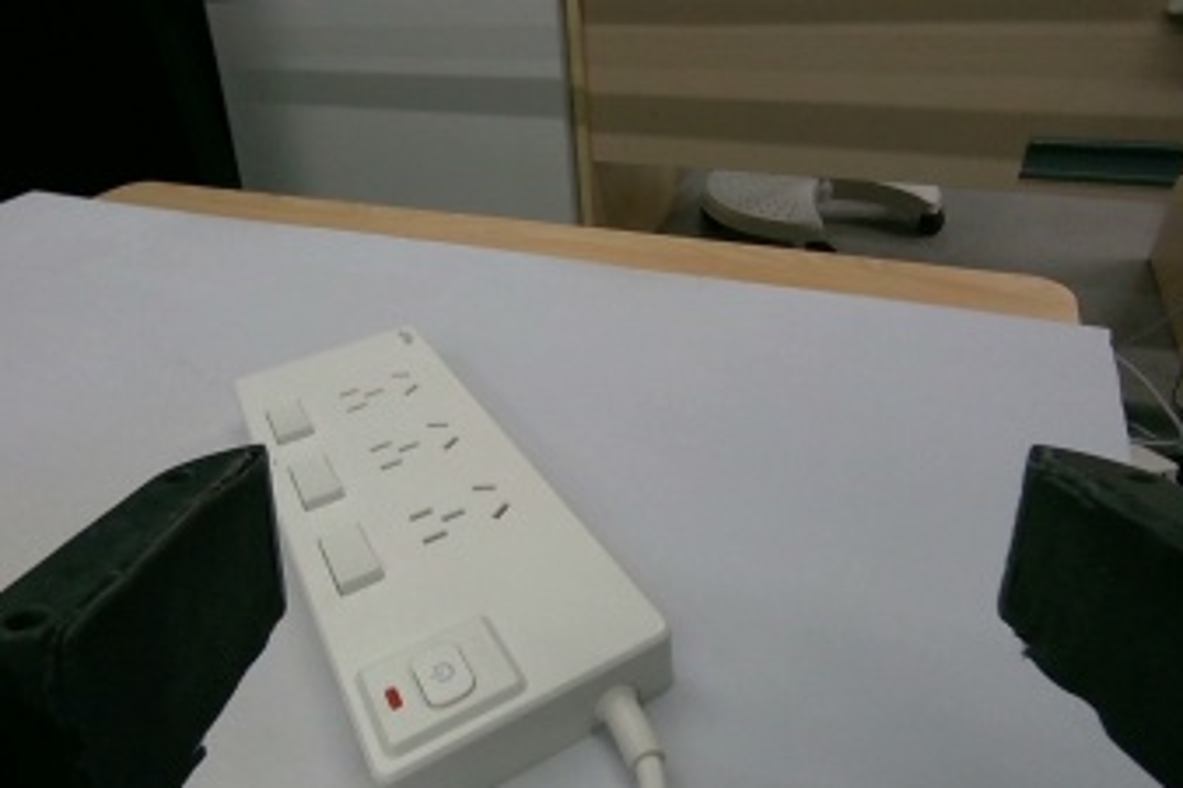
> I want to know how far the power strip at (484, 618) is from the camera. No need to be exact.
21 centimeters.
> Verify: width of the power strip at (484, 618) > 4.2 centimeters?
Yep.
